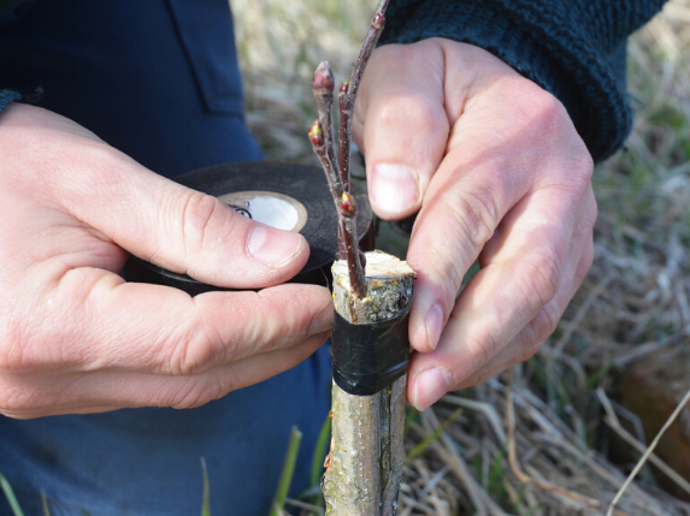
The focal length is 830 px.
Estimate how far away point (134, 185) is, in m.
0.229
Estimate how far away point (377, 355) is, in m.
0.219
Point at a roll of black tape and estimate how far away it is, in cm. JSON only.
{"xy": [269, 207], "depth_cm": 27.0}
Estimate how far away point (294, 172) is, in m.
0.285
